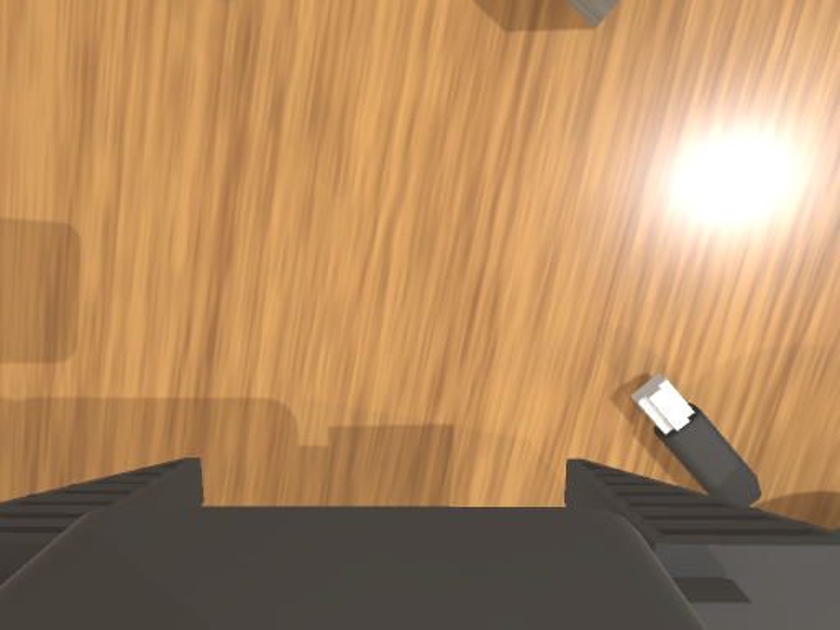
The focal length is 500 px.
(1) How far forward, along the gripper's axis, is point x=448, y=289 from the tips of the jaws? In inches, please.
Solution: It's 1.7 inches.
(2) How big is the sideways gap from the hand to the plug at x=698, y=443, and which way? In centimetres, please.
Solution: For the plug at x=698, y=443: 9.9 centimetres right.
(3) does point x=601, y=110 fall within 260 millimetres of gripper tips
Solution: Yes
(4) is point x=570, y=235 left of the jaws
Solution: No
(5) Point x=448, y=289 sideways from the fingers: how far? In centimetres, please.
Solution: Should be 1.9 centimetres right.
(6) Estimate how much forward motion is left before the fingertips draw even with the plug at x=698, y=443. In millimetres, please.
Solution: Roughly 31 millimetres ahead of the tips.
